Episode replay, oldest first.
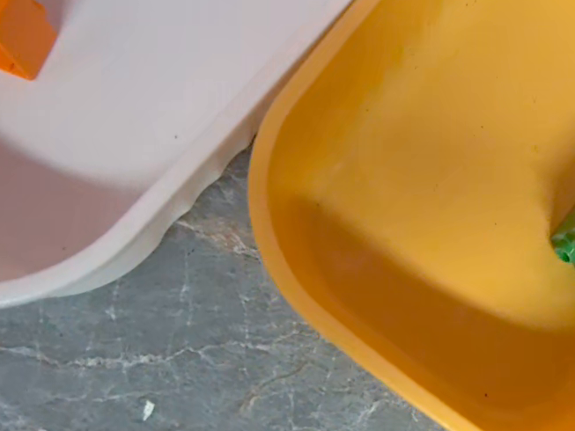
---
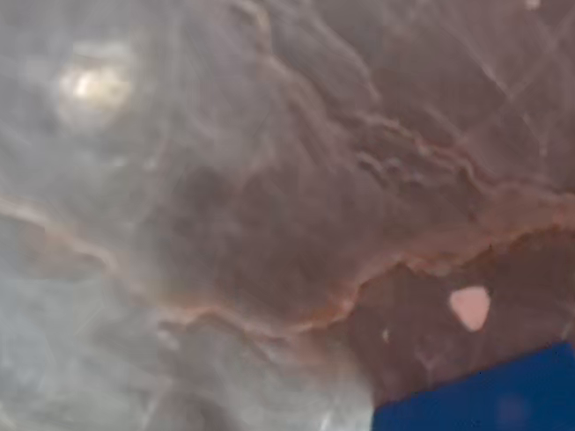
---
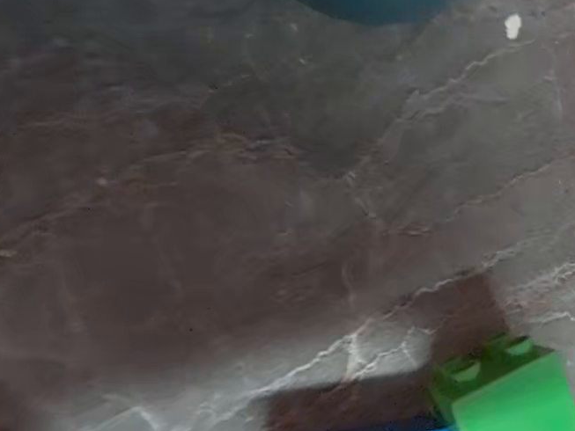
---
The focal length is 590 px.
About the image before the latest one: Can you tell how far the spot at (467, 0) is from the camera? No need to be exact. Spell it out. Sixty-seven millimetres.
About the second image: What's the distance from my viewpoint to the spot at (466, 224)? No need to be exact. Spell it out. Seventy-six millimetres.
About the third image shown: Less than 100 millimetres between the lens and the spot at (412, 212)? Nope.
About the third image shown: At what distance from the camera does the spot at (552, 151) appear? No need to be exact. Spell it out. One hundred seventy-eight millimetres.
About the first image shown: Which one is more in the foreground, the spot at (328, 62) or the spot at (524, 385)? The spot at (328, 62).
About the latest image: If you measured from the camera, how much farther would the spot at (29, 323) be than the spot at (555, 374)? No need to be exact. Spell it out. Thirty-two millimetres.
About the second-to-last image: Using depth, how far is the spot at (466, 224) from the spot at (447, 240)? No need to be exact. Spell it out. Three millimetres.
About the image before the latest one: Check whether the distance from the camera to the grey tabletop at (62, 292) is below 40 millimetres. Nope.
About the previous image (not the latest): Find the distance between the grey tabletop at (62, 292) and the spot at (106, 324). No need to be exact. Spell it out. Six millimetres.
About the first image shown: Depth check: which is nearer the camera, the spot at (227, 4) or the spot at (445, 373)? The spot at (445, 373).
